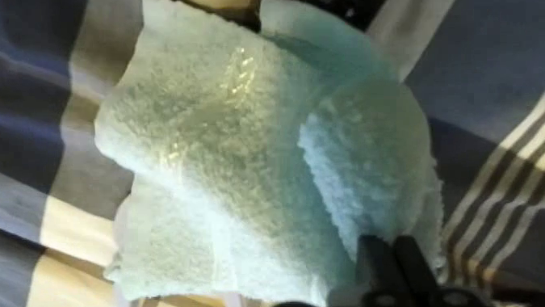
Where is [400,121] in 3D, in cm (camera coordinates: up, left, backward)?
(0.9, -3.8, -17.8)

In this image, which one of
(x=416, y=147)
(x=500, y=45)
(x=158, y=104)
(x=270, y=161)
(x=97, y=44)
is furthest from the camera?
(x=97, y=44)

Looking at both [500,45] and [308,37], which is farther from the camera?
[500,45]

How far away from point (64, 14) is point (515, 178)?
227mm

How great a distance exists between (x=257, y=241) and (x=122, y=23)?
0.138 meters

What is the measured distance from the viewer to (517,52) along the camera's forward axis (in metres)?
0.252

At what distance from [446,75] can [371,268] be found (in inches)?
5.65

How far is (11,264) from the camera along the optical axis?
397 mm

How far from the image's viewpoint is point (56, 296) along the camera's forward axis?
405 mm

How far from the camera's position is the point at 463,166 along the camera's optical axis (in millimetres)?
290

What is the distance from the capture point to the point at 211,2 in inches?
10.28

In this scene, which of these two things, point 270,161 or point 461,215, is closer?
point 270,161

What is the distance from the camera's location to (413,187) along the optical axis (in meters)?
0.168

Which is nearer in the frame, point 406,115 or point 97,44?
point 406,115

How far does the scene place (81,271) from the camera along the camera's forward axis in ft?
1.265

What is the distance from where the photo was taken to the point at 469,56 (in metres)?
0.256

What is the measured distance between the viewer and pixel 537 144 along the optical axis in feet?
0.906

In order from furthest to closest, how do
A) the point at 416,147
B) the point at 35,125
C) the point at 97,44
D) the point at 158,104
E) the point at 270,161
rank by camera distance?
the point at 35,125
the point at 97,44
the point at 158,104
the point at 270,161
the point at 416,147

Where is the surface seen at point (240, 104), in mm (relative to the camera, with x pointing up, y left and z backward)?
(17, 11, -211)

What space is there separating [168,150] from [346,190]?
0.075 metres

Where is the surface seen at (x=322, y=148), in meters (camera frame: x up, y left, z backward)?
(0.001, -0.015, -0.177)

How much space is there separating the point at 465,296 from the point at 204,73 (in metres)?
0.135

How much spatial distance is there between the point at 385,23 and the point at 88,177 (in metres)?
0.182
